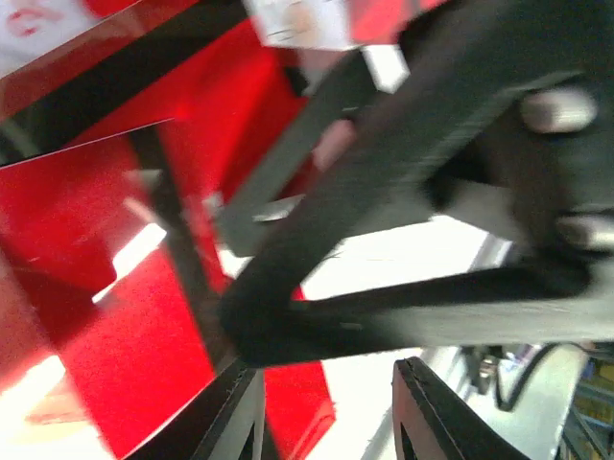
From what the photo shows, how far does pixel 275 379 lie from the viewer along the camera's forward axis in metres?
0.17

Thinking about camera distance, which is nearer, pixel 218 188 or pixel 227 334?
pixel 227 334

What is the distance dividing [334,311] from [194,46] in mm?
91

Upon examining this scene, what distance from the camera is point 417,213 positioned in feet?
0.49

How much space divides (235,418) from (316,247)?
31 mm

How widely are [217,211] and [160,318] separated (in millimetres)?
37

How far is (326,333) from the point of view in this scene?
7.7 centimetres

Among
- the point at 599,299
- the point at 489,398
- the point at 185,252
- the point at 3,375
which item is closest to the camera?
the point at 599,299

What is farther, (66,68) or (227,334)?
(66,68)

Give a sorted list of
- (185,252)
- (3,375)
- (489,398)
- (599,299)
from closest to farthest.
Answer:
(599,299) < (3,375) < (185,252) < (489,398)

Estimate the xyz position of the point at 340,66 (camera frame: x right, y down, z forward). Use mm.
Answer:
(11, -52, 132)

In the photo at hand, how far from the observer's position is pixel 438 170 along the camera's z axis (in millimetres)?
136

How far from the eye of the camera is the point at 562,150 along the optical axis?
61mm

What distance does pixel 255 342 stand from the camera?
0.08 m

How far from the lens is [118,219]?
11.3 cm

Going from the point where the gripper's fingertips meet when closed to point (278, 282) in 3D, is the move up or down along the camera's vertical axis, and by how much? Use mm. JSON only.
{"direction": "up", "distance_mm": 25}

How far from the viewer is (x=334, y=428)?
207mm

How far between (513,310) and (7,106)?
0.11 metres

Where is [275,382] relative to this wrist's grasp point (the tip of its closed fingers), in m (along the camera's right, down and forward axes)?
(-0.018, 0.028, 0.074)

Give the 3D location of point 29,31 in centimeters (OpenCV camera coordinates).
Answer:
(-6.2, -4.4, 9.4)

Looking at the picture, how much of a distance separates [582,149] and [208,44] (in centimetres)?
10.6

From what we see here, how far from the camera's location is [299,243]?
0.232 feet

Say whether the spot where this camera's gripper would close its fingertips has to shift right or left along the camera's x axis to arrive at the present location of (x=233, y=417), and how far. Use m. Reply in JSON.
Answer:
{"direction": "left", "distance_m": 0.017}

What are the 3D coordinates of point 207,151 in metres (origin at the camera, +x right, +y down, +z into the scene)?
(-0.031, -0.024, 0.131)

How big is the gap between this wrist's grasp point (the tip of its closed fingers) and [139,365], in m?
0.06

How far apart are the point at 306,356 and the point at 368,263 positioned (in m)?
0.13
